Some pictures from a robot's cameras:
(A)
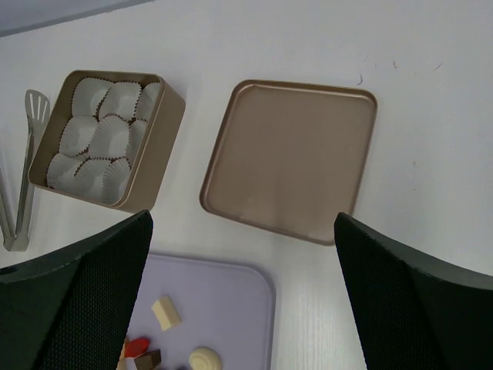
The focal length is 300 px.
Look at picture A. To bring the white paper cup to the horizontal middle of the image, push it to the right.
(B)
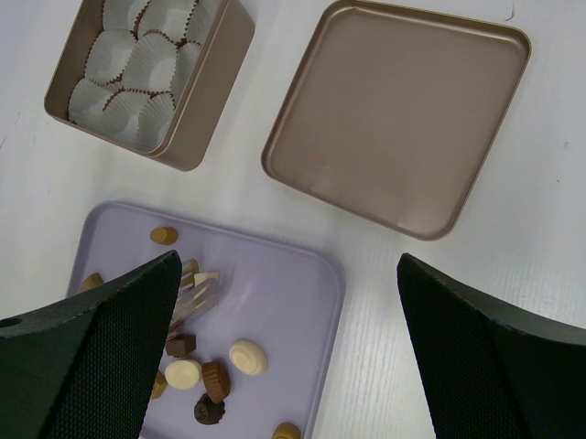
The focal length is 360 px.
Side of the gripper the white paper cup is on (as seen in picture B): left
